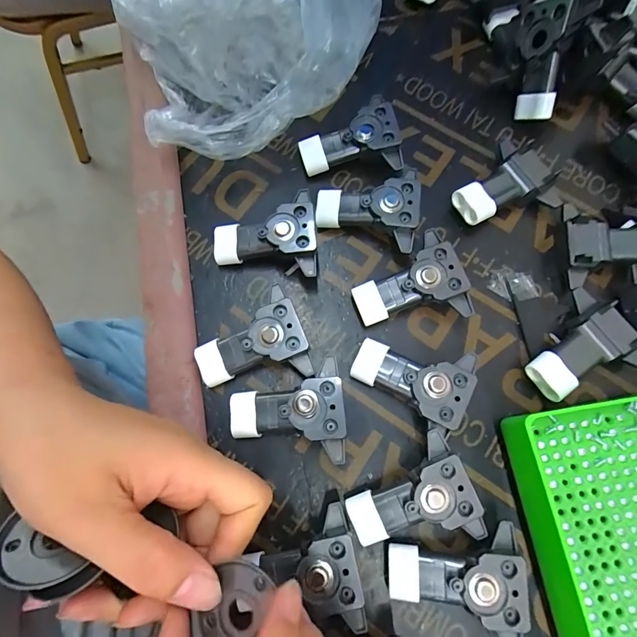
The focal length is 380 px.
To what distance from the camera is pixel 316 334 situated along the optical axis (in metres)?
0.241

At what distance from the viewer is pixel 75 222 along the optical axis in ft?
3.924

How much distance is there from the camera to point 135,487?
0.155 m

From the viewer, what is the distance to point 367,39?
25.9cm

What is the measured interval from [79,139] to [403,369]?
1158mm

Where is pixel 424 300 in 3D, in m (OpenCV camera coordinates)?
(0.064, -0.010, 0.227)

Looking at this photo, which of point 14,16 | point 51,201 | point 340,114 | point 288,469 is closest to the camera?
point 288,469

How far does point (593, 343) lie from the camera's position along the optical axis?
8.82 inches

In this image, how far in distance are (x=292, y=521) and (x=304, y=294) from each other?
0.134m

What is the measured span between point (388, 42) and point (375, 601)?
1.261 ft

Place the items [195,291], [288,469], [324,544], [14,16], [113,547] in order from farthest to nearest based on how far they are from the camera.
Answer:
[14,16]
[195,291]
[288,469]
[324,544]
[113,547]

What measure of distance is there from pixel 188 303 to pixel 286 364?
72mm

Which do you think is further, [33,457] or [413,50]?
[413,50]

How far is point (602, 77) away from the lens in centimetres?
27.0

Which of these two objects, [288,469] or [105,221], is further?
[105,221]

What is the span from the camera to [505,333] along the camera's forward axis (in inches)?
9.54

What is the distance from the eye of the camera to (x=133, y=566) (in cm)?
14.2

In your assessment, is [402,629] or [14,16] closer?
[402,629]

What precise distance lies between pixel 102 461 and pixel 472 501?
173 mm

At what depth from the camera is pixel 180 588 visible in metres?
0.146

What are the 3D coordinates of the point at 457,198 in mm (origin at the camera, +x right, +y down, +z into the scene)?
(91, -78, 248)

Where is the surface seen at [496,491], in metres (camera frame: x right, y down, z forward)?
(0.103, 0.100, 0.219)

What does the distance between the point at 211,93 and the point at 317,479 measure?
26.1cm
